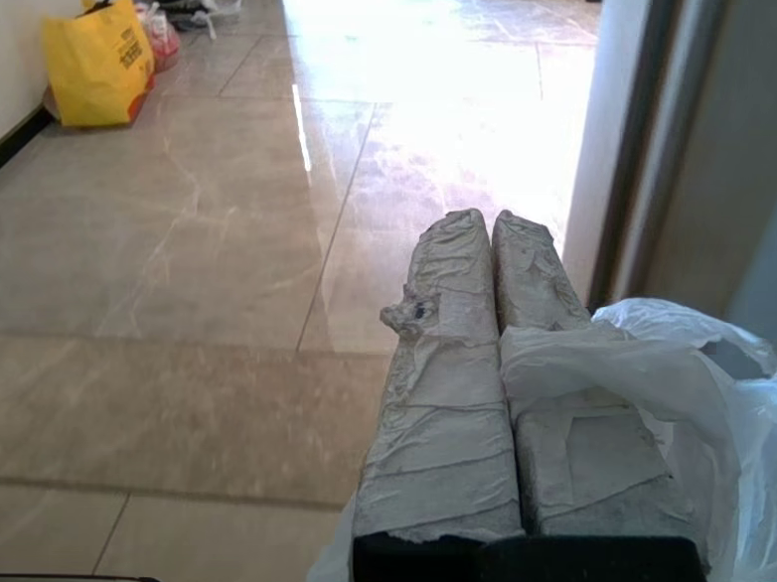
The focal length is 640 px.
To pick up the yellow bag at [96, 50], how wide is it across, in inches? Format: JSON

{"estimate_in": 9.7}

